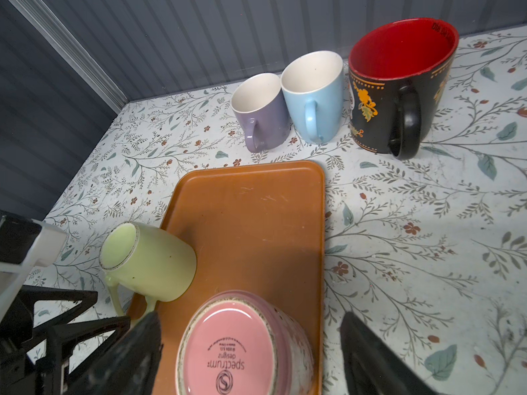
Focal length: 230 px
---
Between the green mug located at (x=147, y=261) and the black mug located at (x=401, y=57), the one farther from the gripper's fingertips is the black mug.
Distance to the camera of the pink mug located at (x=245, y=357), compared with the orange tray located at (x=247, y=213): closer.
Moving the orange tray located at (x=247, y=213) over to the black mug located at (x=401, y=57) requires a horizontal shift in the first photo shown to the right.
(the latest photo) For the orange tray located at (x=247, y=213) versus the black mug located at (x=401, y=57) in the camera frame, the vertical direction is down.
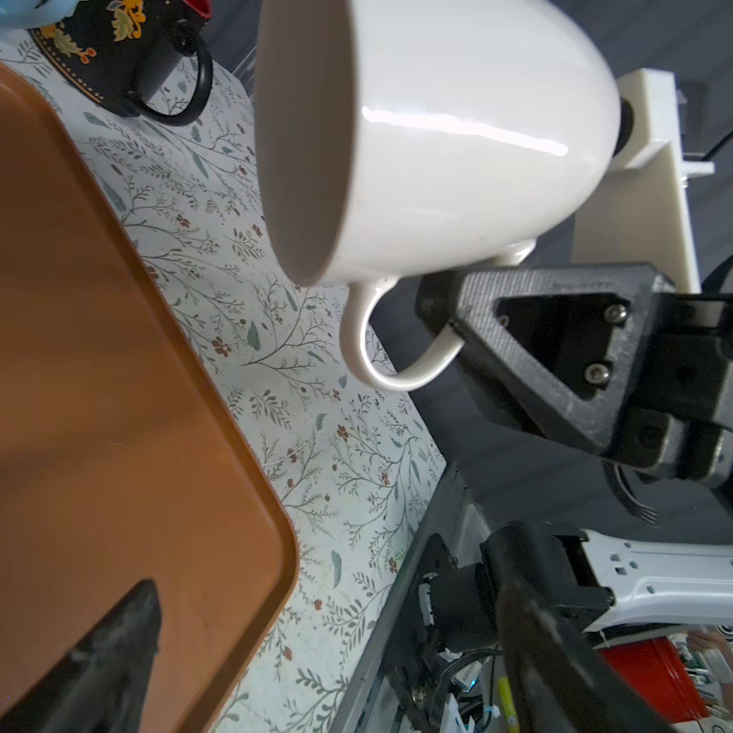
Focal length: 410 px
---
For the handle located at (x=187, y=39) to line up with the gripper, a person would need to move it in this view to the right.
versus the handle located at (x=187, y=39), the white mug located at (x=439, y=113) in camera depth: closer
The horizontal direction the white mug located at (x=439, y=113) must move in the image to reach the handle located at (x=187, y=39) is left.
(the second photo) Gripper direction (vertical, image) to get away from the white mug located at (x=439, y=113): down.
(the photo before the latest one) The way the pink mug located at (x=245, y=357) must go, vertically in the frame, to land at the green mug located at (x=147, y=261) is up.
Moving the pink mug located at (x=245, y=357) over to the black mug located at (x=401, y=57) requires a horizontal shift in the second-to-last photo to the right.
